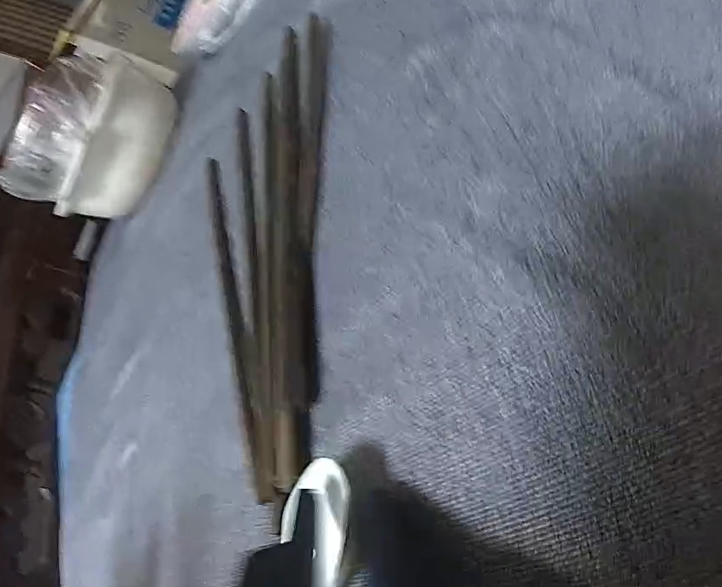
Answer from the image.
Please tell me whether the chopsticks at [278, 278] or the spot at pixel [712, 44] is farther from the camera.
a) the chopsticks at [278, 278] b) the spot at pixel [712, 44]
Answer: a)
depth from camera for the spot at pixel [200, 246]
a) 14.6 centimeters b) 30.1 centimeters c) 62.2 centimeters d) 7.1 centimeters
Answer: b)
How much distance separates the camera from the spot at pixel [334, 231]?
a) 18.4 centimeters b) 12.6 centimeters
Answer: a)
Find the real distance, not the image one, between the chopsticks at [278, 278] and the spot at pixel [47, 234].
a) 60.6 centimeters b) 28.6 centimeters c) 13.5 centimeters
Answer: a)
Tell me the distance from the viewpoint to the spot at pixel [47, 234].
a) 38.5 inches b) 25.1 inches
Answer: b)
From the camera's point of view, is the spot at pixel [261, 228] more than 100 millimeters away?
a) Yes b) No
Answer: a)
